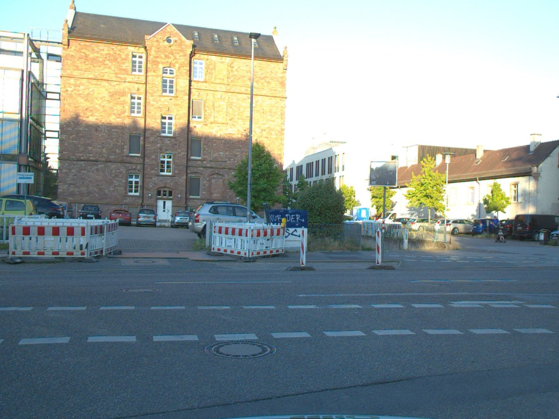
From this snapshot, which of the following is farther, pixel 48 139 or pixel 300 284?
pixel 48 139

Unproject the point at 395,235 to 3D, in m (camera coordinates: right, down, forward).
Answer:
(7.79, 1.65, 37.52)

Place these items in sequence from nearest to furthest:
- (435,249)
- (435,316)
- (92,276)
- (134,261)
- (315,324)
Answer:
(315,324)
(435,316)
(92,276)
(134,261)
(435,249)

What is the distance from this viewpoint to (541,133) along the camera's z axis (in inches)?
2142

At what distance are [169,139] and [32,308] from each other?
1987 inches

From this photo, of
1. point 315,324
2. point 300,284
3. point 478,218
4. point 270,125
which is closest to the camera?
point 315,324

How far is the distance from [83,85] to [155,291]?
50710 mm

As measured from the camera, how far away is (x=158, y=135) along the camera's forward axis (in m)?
57.1

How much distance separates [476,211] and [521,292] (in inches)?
2011

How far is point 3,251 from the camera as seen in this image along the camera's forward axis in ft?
63.2

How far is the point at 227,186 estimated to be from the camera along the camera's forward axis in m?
59.4

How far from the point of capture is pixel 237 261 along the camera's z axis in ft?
61.1

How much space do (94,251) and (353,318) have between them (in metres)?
11.5

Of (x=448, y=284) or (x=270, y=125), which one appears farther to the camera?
(x=270, y=125)

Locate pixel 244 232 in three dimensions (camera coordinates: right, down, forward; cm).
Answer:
(-118, 73, 1918)

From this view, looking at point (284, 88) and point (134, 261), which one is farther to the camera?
point (284, 88)

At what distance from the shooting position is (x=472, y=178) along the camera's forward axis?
5983 cm

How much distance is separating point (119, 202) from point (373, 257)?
4094 centimetres

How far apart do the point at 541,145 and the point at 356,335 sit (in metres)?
54.0

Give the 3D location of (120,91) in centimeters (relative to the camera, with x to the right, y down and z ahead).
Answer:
(-1578, -1120, 5685)

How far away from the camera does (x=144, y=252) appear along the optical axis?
20.5 meters

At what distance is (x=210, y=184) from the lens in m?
59.0

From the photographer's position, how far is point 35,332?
6500mm
